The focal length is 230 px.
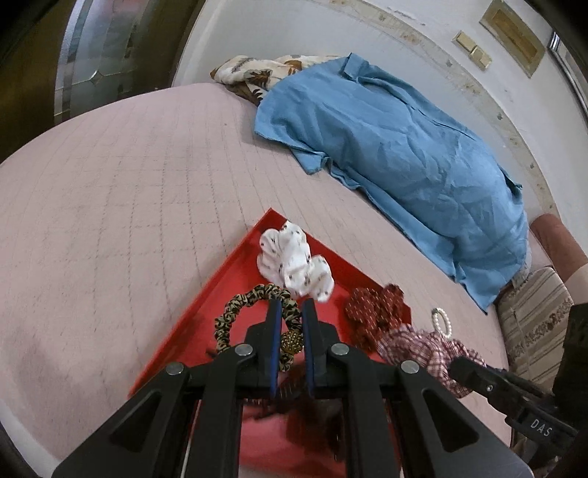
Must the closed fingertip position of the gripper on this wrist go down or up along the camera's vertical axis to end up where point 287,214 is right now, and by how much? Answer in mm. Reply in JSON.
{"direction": "up", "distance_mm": 81}

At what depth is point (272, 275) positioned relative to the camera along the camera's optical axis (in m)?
0.21

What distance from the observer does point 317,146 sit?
0.48m

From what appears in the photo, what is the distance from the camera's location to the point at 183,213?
0.23 metres

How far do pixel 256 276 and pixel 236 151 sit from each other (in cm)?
25.6

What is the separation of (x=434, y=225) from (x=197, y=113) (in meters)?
0.65

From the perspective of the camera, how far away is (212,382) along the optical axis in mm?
60

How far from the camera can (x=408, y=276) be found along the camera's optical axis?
39.4 centimetres

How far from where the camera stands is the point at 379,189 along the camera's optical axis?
1.705 feet

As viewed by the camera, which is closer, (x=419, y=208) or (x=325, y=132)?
(x=325, y=132)

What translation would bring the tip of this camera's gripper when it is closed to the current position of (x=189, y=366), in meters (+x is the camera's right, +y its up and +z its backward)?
(-0.077, -0.055, -0.009)

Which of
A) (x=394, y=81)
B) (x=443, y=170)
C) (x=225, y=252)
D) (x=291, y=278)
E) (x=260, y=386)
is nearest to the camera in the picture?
(x=260, y=386)

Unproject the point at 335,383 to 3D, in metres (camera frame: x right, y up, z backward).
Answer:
(0.015, -0.047, -0.066)

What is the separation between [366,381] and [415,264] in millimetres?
452

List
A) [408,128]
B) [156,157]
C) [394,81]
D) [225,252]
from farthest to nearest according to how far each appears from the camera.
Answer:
[394,81] > [408,128] > [156,157] > [225,252]

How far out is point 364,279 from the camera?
271 mm

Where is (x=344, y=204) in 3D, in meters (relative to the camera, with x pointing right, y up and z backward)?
(0.106, 0.083, -0.442)

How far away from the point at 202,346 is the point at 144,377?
0.06 meters

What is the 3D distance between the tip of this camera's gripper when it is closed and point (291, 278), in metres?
0.07

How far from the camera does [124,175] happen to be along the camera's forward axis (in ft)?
0.72

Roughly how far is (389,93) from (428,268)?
0.56 meters

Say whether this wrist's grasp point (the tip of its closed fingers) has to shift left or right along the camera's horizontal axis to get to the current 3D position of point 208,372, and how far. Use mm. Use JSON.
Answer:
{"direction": "left", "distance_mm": 31}

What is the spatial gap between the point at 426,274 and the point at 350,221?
0.23 meters

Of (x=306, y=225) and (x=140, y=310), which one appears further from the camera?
(x=306, y=225)

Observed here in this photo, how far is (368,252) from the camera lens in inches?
14.68

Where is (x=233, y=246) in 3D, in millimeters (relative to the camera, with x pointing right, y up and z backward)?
(-64, -1, -240)

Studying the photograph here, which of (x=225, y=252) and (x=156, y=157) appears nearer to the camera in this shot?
(x=225, y=252)
